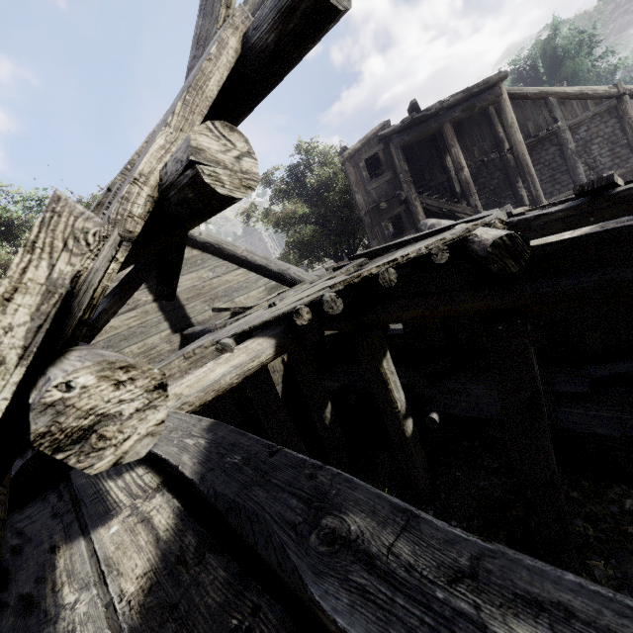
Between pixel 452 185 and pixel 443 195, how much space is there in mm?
577

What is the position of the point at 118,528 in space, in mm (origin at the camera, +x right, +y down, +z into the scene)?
(-1056, 1130, 1686)

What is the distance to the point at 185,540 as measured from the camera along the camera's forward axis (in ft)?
4.68

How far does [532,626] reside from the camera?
661 mm

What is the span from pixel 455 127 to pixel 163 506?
18.4 meters

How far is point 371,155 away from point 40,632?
630 inches

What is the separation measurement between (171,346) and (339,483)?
732 cm

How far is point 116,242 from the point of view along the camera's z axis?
3.46 ft

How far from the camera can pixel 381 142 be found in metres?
14.1

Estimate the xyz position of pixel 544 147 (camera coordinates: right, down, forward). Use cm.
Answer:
(1059, -783, 1470)

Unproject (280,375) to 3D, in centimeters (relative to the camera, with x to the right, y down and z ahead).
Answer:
(-116, 189, 1019)

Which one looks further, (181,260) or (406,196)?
(406,196)

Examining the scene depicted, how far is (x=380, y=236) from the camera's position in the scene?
15.0 m

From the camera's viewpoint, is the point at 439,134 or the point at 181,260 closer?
the point at 181,260

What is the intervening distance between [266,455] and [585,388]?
5990 mm

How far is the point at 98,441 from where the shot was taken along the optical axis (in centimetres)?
63

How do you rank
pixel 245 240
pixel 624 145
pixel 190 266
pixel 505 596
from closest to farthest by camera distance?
pixel 505 596, pixel 190 266, pixel 624 145, pixel 245 240

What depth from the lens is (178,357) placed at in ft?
17.3

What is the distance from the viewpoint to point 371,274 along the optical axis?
4.00 metres

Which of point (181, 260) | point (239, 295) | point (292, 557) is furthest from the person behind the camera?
point (239, 295)

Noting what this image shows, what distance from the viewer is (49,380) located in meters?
0.60

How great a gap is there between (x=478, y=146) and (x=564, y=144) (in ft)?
11.9

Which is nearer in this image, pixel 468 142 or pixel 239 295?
pixel 239 295
